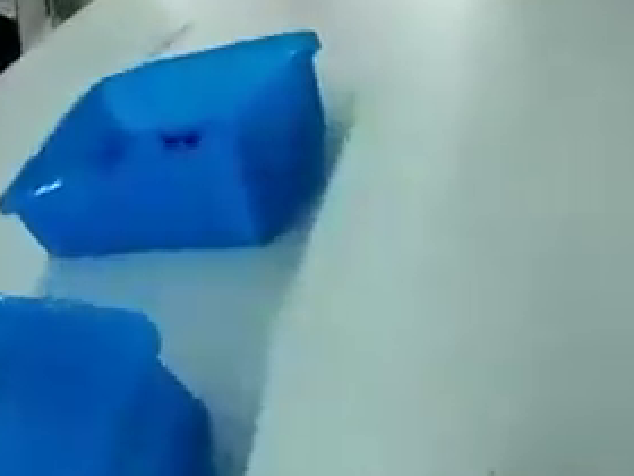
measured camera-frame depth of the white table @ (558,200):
19.4 centimeters.
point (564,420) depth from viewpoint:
12.9 centimeters.
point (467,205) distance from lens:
20.4 centimeters.
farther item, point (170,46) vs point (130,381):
Point (170,46).
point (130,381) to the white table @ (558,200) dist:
18.4 centimeters.
